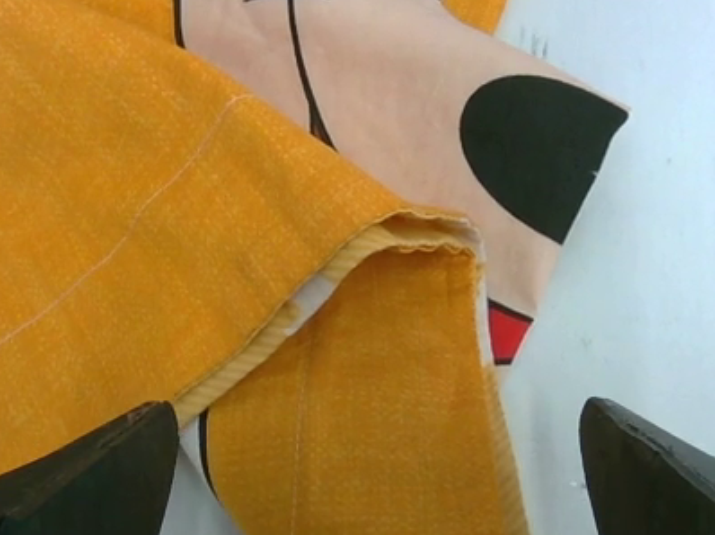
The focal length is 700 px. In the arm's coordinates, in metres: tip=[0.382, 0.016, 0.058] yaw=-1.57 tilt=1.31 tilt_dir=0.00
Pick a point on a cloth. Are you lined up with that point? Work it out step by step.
Cloth: at (67, 212)
Going straight down, the gripper lands at: (374, 443)
Error right in the image ≈ -0.086 m
Error up in the image ≈ 0.065 m
Image right, in the arm's axes = (cos(yaw), sin(yaw)) = (cos(-1.57), sin(-1.57)) = (0.001, -1.000)
Image up, in the arm's axes = (-sin(yaw), cos(yaw)) = (1.000, 0.001)
Move = error right · image right + error up · image up = -0.086 · (0.001, -1.000) + 0.065 · (1.000, 0.001) = (0.065, 0.086) m
New position = tip + move = (0.382, 0.016) + (0.065, 0.086) = (0.447, 0.102) m
Length of the move = √(0.065² + 0.086²) = 0.108 m
Lined up (within 0.02 m)? 0.108 ≥ 0.02, so no
